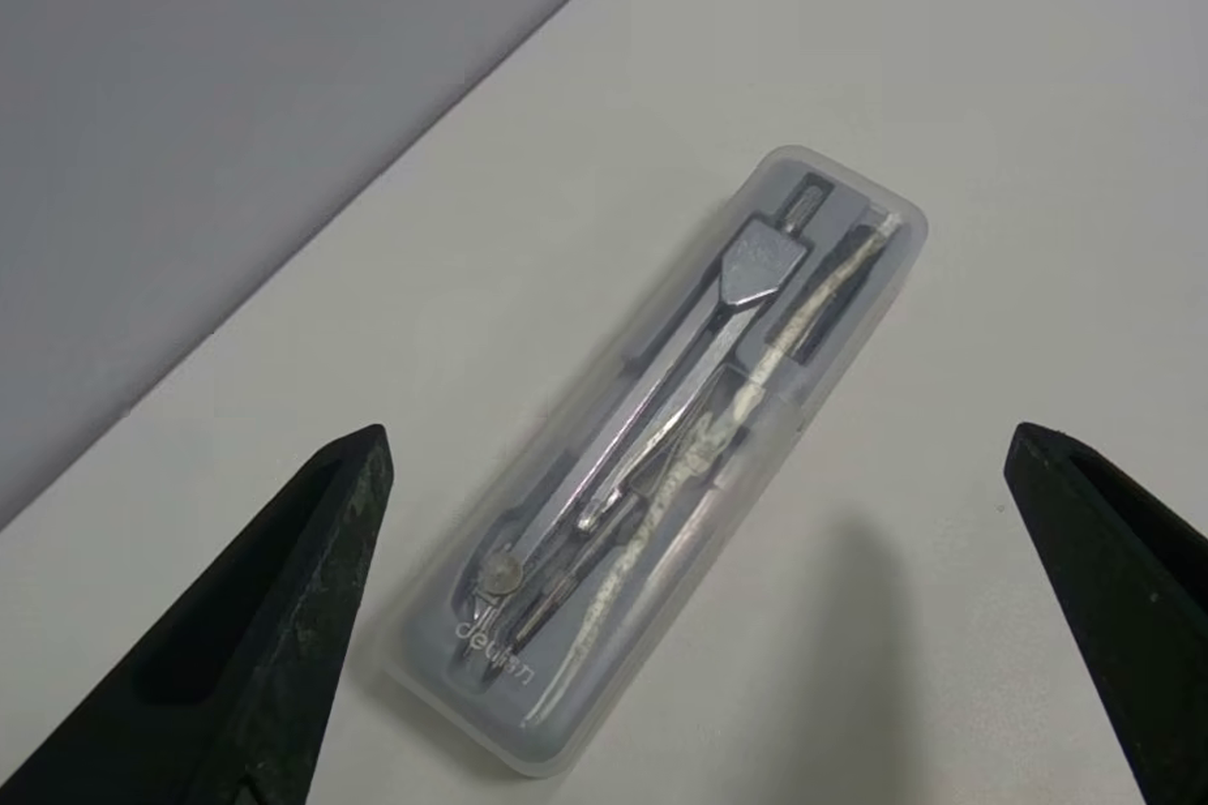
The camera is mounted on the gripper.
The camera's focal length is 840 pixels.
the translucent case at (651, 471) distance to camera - 16.0 cm
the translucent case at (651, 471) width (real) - 4.2 cm
